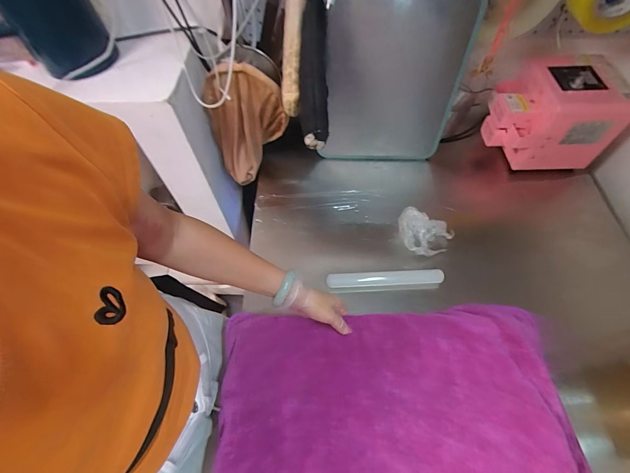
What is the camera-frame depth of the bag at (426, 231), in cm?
65.7
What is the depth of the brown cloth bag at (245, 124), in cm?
73.3
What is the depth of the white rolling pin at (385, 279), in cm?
62.1
